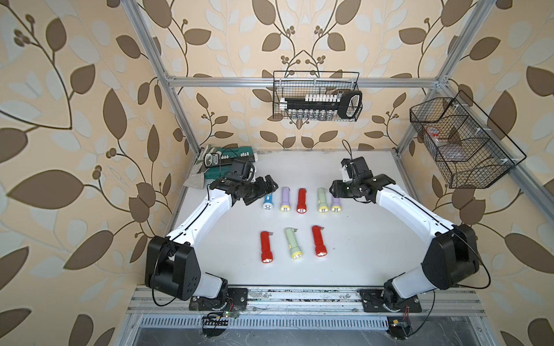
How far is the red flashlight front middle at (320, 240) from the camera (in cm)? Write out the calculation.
Physical span ≈ 12.3 cm
Endpoints: (317, 225), (322, 255)
Apparent span = √((322 - 317)² + (255 - 225)²) = 30 px
Focal length ≈ 210 px
Distance = focal length · physical span / apparent span = 210 · 12.3 / 30 = 86.1 cm
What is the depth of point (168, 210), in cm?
99.9
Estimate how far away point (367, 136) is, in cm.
119.3
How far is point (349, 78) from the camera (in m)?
0.931
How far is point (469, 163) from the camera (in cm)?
75.2
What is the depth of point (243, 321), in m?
0.722
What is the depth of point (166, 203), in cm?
97.8
